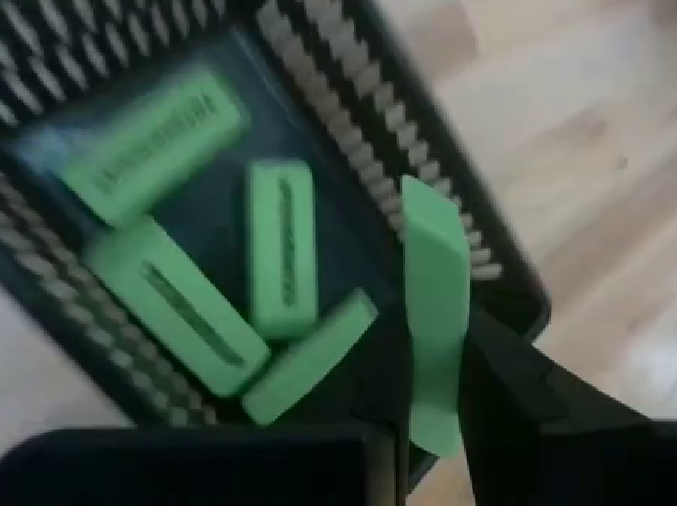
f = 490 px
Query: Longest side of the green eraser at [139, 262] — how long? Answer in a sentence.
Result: The object referred to as the green eraser at [139, 262] is roughly 61 mm long.
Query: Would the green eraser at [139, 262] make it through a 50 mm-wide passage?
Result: Yes.
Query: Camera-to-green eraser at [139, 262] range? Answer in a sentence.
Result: The camera sees the green eraser at [139, 262] at a depth of 146 mm.
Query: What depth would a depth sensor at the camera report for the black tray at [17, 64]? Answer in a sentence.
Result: Looking through the camera, the black tray at [17, 64] is about 116 mm away.
